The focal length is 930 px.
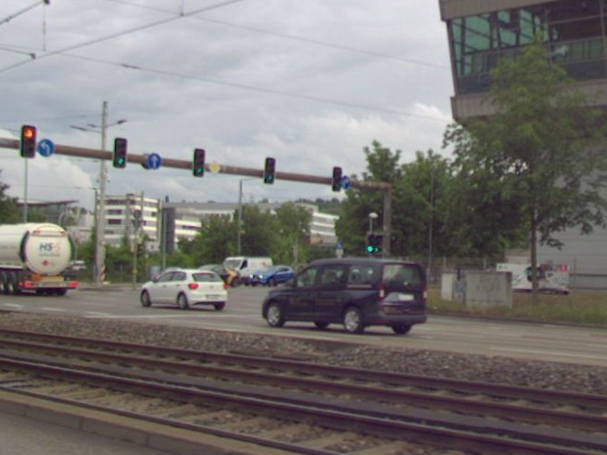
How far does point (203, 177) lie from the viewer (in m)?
35.5

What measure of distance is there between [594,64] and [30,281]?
93.9 feet

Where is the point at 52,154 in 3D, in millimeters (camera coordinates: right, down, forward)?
(-8230, -2346, 31904)

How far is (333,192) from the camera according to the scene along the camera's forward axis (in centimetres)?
3966

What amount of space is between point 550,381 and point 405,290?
8.89 metres

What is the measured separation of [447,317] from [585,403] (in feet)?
36.3

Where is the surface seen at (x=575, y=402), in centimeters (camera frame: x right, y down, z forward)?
(321, 200, 1074)

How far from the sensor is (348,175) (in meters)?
40.3

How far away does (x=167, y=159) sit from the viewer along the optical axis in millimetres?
34434

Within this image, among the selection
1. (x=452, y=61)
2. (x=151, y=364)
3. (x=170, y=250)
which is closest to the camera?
(x=151, y=364)

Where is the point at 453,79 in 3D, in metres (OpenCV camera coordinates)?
(8.30, -7.95, 51.00)

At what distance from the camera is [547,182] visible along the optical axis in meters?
34.2

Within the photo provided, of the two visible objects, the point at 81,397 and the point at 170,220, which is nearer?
the point at 81,397

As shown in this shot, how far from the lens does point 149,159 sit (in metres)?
34.1

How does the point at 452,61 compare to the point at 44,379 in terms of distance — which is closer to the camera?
the point at 44,379

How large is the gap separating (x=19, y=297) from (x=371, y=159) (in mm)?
22178

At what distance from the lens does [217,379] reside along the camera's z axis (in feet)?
44.0

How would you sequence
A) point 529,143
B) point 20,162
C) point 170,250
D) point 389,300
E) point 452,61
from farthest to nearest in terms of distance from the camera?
point 170,250 → point 452,61 → point 529,143 → point 20,162 → point 389,300

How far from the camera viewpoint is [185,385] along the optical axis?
12.5m

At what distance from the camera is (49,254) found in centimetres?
4399

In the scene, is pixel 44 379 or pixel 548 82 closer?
pixel 44 379

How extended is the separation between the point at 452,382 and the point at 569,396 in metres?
1.82

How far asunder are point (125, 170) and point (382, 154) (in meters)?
26.2
